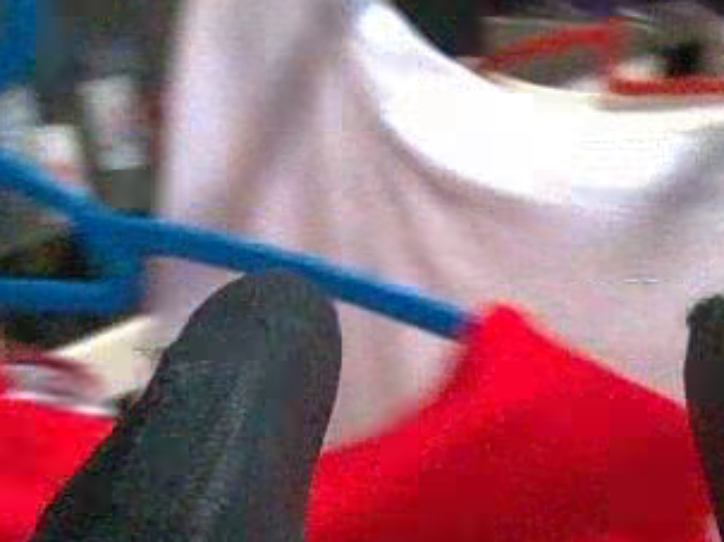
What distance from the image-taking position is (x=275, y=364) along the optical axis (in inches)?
3.22

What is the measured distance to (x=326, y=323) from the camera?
9.7cm

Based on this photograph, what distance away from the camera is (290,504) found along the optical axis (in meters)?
0.078

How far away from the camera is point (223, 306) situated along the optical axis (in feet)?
0.293

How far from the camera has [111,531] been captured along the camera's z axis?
0.065m
